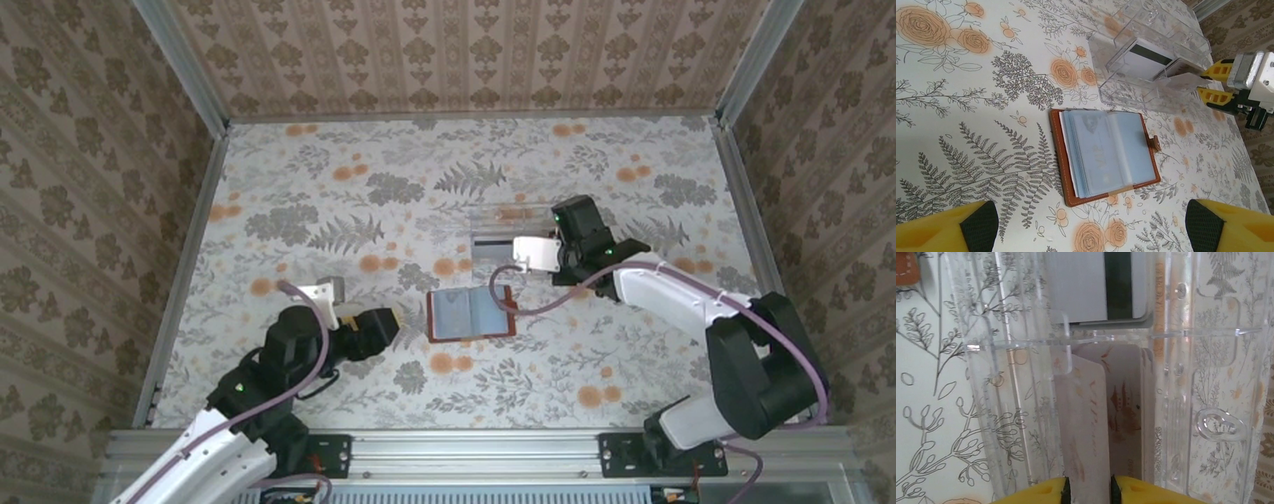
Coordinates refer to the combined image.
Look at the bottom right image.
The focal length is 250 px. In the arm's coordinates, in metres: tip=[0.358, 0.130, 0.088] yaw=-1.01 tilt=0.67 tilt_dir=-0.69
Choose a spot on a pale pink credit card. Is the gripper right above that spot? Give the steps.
Pale pink credit card: at (1086, 432)
Where the gripper would land: (1015, 429)
Offset right in the picture ≈ 0.009 m
Offset up in the picture ≈ 0.016 m
Picture right, in the arm's axes = (cos(yaw), sin(yaw)) = (cos(-1.01), sin(-1.01)) = (0.532, -0.847)
Picture up, in the arm's axes = (-sin(yaw), cos(yaw)) = (0.847, 0.532)
Move = offset right × picture right + offset up × picture up = 0.009 × (0.532, -0.847) + 0.016 × (0.847, 0.532) = (0.018, 0.001) m
Goal = tip + move = (0.358, 0.130) + (0.018, 0.001) = (0.376, 0.131) m
Distance to move = √(0.018² + 0.001²) = 0.018 m
Lined up (within 0.02 m)? 0.018 < 0.02, so yes
